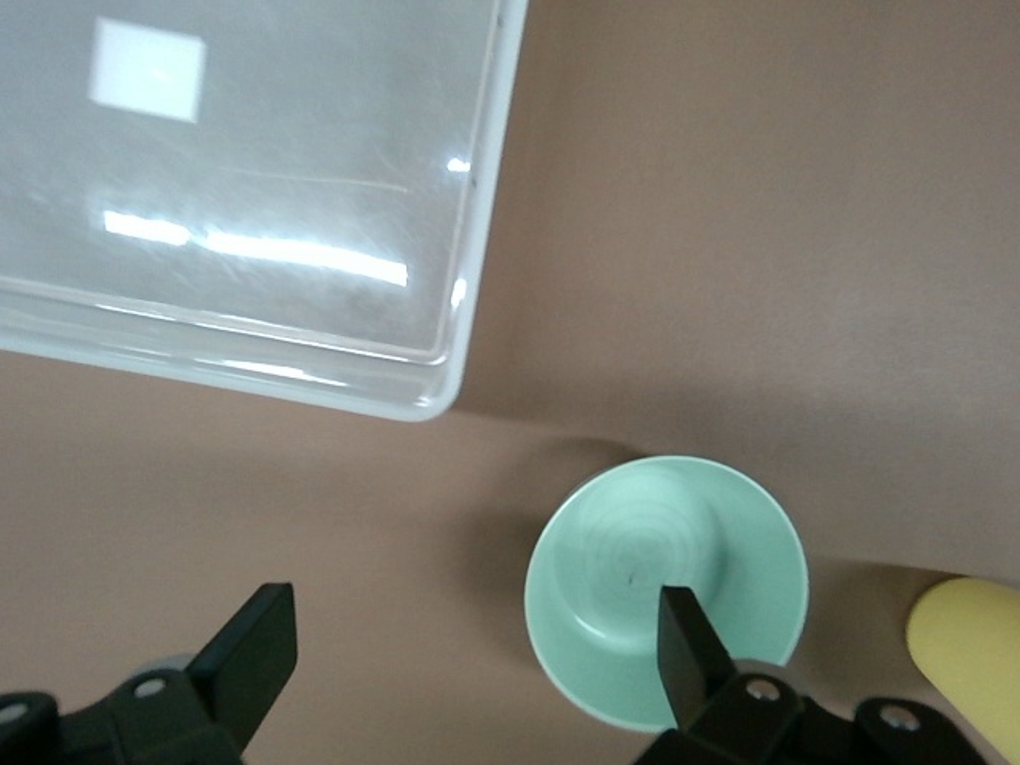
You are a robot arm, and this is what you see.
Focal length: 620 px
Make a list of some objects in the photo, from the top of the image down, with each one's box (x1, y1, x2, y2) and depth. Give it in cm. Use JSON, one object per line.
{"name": "clear plastic container", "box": [0, 0, 526, 419], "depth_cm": 27.8}
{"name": "mint green bowl", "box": [524, 456, 808, 732], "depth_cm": 30.0}
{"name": "yellow cylindrical object", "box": [907, 579, 1020, 765], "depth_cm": 27.6}

